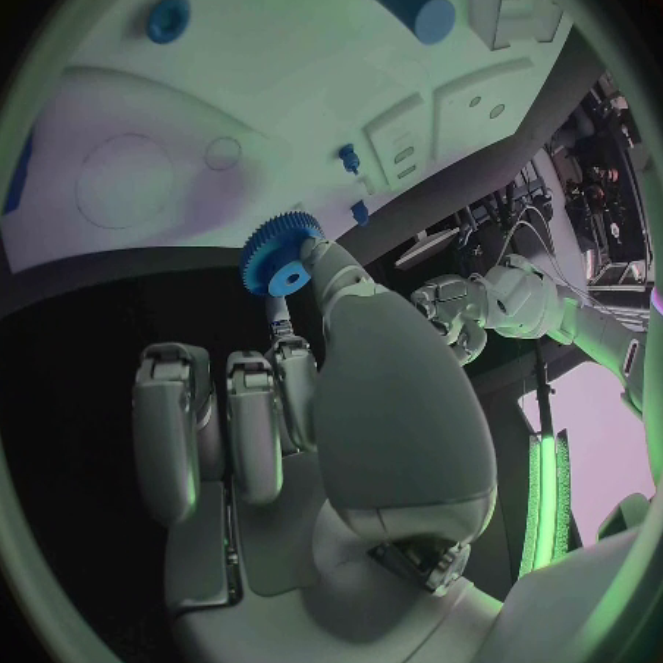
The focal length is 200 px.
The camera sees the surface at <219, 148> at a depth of 9.0 centimeters.
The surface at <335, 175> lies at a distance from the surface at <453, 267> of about 233.7 centimeters.
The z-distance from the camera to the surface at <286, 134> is 10.6 centimeters.
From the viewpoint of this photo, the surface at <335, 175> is 17.4 centimeters away.
